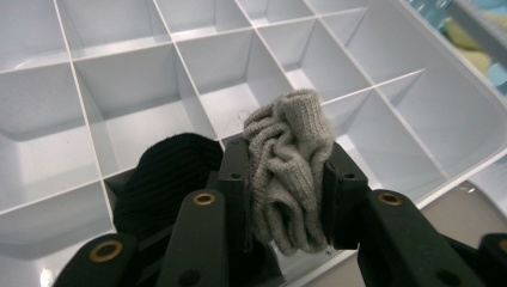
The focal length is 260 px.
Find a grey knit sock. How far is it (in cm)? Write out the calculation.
Position in the image: (289, 134)
Endpoints: (285, 95), (300, 247)
Span in the image = √((300 - 285)² + (247 - 95)²) = 153 px
Physical span ≈ 5.4 cm
Distance = focal length · physical span / span in the image = 260 · 5.4 / 153 = 9.2 cm
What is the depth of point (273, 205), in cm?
8.9
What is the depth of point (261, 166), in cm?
9.2
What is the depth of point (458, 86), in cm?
19.3
